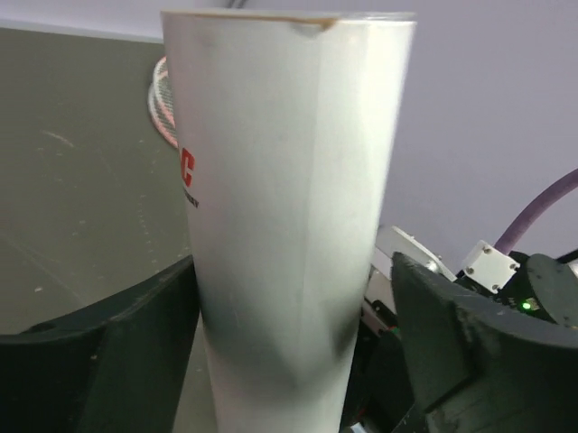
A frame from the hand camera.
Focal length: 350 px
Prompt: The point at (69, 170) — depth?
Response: ~47.1 cm

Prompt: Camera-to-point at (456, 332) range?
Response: ~8.6 cm

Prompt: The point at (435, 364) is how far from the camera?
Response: ~9.9 cm

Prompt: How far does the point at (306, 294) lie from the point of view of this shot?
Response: ~10.6 cm

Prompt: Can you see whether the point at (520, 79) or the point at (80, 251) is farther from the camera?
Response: the point at (520, 79)

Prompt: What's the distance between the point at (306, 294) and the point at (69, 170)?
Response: ~48.3 cm

